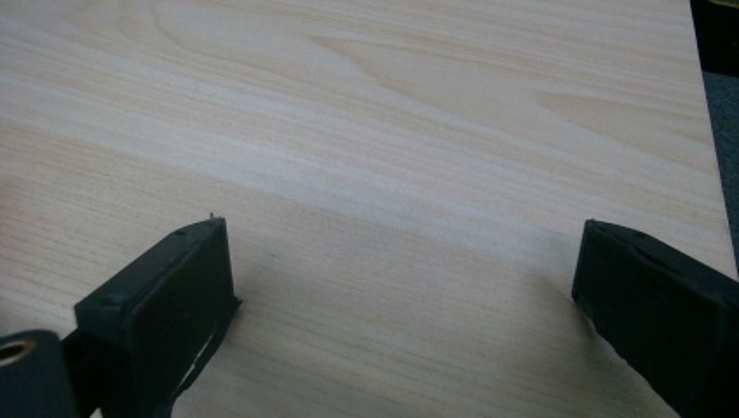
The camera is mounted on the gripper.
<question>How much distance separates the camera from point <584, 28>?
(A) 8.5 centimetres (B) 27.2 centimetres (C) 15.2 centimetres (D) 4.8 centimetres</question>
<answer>(C)</answer>
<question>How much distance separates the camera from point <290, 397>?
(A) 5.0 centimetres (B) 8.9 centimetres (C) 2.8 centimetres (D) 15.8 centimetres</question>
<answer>(B)</answer>
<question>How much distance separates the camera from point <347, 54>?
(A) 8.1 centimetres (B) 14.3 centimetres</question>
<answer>(B)</answer>
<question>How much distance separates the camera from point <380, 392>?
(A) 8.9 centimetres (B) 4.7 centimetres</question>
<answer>(A)</answer>
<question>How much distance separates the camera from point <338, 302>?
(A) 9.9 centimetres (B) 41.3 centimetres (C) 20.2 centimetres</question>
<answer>(A)</answer>
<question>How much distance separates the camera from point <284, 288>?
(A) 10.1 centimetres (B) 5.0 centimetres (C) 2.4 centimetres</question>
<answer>(A)</answer>
